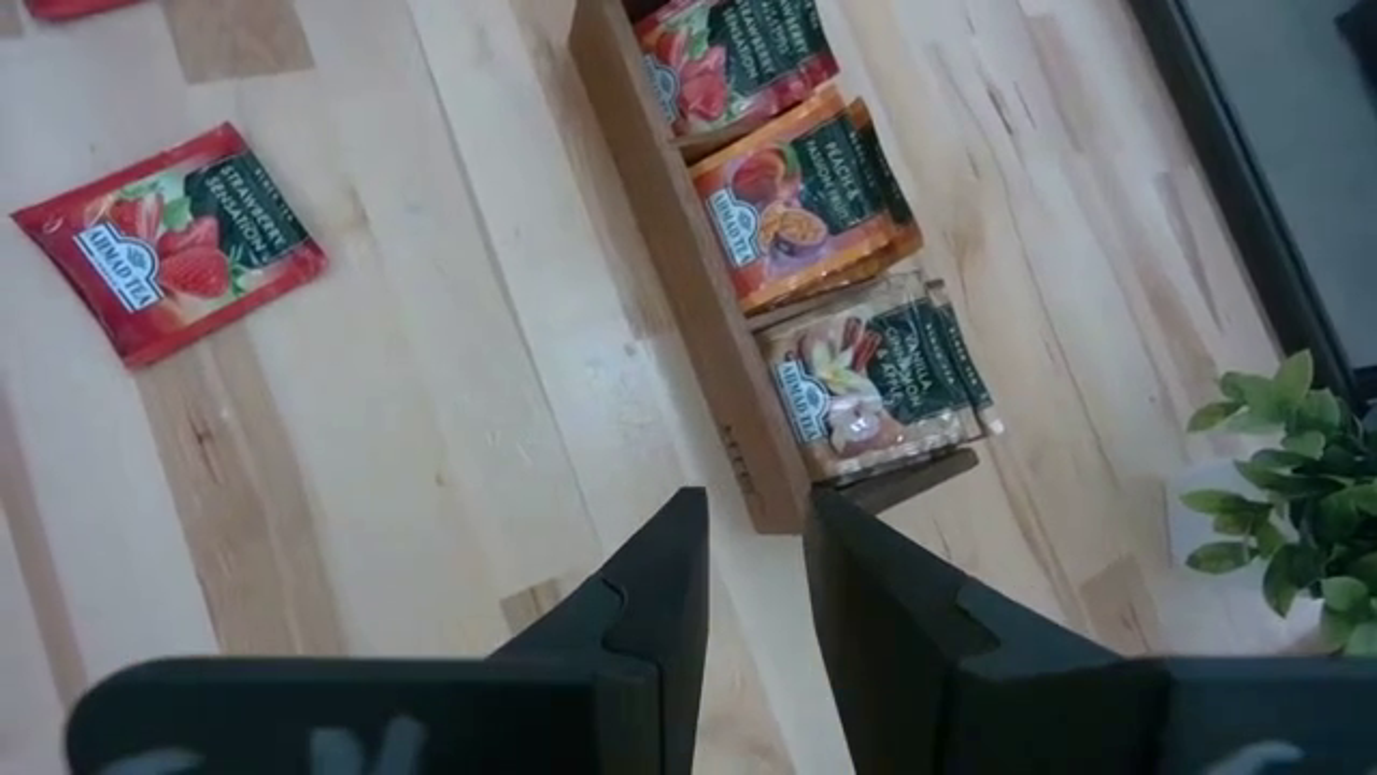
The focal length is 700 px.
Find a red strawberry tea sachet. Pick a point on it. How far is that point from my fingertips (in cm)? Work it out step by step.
Where the fingertips would meet: at (760, 511), depth: about 10.9 cm
Red strawberry tea sachet: at (179, 244), depth: about 24.8 cm
Ahead = object depth - fingertip depth = 24.8 - 10.9 = 13.9 cm
Right of the fingertips: about -19.4 cm
Down from the fingertips: about -7.1 cm
Straight-line distance = sqrt(ahead^2 + right^2 + down^2) = sqrt(13.9^2 + (-19.4)^2 + (-7.1)^2) = 24.9 cm
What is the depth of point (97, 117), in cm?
25.2
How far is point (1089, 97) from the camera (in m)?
0.426
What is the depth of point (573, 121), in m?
0.313
